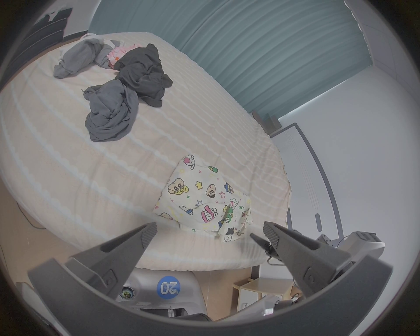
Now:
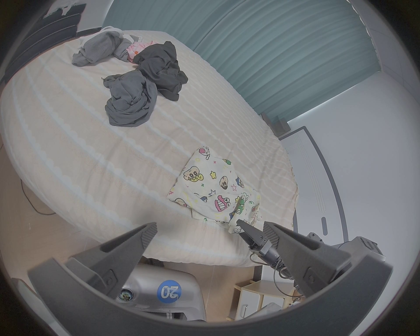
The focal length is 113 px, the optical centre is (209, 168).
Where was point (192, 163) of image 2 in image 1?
[176, 175]
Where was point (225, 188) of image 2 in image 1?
[212, 196]
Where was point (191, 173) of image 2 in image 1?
[176, 186]
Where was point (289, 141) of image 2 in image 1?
[281, 138]
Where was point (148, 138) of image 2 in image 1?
[130, 152]
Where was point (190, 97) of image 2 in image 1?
[175, 101]
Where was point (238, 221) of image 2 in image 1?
[228, 229]
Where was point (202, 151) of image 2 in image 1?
[186, 161]
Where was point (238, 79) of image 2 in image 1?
[227, 77]
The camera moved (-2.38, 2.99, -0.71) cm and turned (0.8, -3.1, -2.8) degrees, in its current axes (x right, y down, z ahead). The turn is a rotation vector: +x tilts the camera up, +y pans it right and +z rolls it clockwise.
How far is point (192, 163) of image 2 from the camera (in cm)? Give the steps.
In image 1: (176, 175)
Lens distortion: small
Without the rotation = (176, 175) rotated by (-0.8, 3.1, 2.8) degrees = (182, 175)
Shift in y = 175 - 163 = 12 px
Pixels from centre = 175 - 168 = 7 px
Depth = (focal length * move down - pixels from centre * move ahead) / shift = (113 * 2.99 - 7 * (-0.71)) / 12 = (337.87 - (-4.97)) / 12 = 342.84 / 12 = 28.6 cm
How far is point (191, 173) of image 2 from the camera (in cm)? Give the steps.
In image 1: (176, 186)
Lens distortion: small
Without the rotation = (176, 186) rotated by (-0.8, 3.1, 2.8) degrees = (182, 186)
Shift in y = 186 - 173 = 13 px
Pixels from centre = 186 - 168 = 18 px
Depth = (focal length * move down - pixels from centre * move ahead) / shift = (113 * 2.99 - 18 * (-0.71)) / 13 = (337.87 - (-12.78)) / 13 = 350.65 / 13 = 27.0 cm
